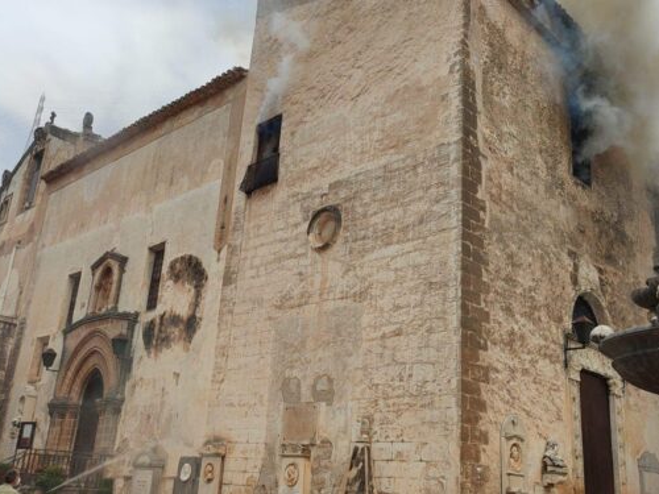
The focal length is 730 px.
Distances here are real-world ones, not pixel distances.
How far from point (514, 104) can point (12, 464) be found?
1100 cm

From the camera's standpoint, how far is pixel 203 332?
12047 millimetres

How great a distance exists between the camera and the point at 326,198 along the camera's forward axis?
1028 cm

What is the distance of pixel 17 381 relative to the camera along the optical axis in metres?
16.9

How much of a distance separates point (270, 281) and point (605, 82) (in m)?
6.63

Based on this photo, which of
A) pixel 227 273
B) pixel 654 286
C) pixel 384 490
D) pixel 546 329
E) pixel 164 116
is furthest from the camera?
pixel 164 116

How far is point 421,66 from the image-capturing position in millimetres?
9733

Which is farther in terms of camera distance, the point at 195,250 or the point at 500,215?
the point at 195,250

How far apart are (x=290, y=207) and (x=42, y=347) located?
8.81 metres

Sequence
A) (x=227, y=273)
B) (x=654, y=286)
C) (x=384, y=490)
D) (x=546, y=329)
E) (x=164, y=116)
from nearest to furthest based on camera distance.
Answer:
(x=654, y=286) → (x=384, y=490) → (x=546, y=329) → (x=227, y=273) → (x=164, y=116)

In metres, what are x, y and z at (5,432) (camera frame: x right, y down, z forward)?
(-7.29, 4.19, 16.50)

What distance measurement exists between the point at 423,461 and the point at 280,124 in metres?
6.19

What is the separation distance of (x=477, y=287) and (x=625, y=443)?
4.22 m

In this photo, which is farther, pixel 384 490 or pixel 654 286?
pixel 384 490

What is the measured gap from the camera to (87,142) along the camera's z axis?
21.3 meters

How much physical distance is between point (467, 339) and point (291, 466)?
2.86 metres

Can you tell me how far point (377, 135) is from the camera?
9882mm

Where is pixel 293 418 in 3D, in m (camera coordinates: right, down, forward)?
(-0.47, 2.22, 9.45)

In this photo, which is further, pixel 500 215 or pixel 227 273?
pixel 227 273

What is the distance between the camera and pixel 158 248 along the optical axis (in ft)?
46.8

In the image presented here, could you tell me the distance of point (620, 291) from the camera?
38.2 feet

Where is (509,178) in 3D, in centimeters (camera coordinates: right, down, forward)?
(239, -91, 965)

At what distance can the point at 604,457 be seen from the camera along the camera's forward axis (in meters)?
10.3
